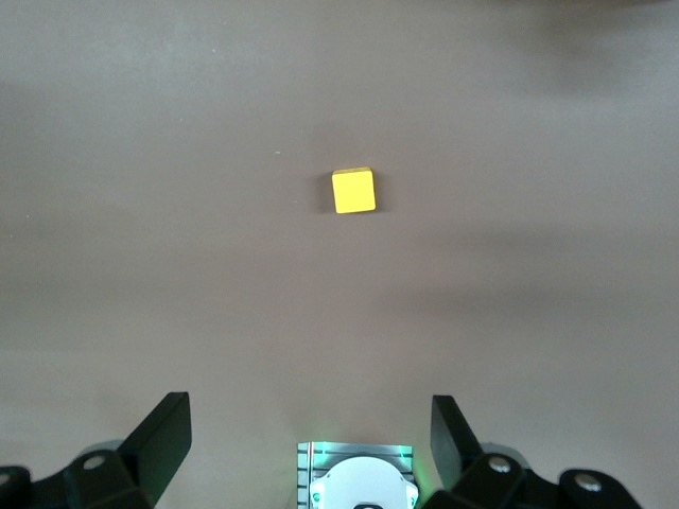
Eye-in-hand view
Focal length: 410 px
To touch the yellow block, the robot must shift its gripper 2.7 centimeters right, 10.7 centimeters up and 35.8 centimeters forward.
